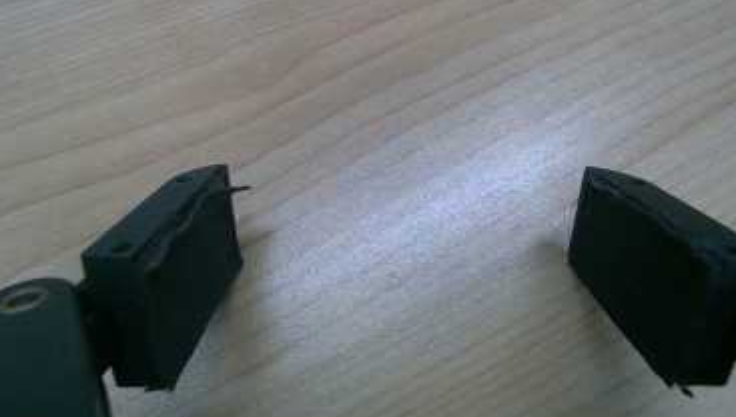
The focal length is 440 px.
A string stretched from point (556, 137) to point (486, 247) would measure 3.9 cm.
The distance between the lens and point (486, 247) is 10.6 cm.
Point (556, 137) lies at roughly 11.8 cm from the camera.
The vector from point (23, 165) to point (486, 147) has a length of 12.2 cm.
